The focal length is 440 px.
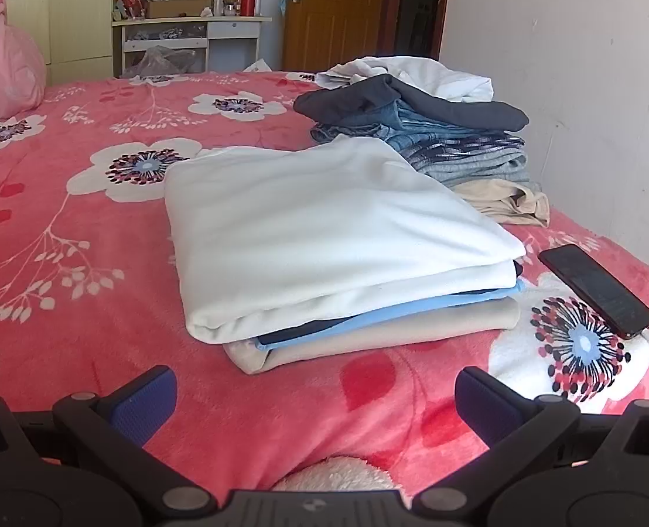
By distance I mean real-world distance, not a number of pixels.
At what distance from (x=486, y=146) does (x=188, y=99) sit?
74.6 centimetres

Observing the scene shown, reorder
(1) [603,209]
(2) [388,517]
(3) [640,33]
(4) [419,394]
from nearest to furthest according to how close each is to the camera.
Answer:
(2) [388,517]
(4) [419,394]
(3) [640,33]
(1) [603,209]

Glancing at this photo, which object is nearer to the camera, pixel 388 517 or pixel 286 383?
pixel 388 517

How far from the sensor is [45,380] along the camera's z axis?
0.263 metres

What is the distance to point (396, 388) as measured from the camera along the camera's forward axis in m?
0.294

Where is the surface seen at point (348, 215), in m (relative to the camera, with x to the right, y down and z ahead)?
(0.016, -0.032, 0.287)

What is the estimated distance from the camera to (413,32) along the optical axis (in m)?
2.904

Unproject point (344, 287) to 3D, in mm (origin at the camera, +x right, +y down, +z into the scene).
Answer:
(12, 14, 263)

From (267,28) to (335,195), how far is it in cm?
233.1

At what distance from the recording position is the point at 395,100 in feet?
1.550

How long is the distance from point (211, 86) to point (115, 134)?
46.8 centimetres

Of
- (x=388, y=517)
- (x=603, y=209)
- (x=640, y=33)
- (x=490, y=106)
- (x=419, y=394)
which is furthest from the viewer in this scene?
(x=603, y=209)

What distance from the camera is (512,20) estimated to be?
1443mm

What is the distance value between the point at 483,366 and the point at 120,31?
238.5 cm

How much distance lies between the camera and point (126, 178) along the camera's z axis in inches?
23.06

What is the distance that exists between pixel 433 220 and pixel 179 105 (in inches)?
32.69

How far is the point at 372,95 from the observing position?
46.8 centimetres

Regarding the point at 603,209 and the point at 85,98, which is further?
the point at 603,209

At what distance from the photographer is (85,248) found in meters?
0.416

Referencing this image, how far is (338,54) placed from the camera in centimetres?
243.5

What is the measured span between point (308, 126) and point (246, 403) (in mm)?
685

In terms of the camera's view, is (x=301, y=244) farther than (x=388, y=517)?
Yes

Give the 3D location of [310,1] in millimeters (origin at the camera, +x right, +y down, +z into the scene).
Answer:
(-68, -1453, 2117)
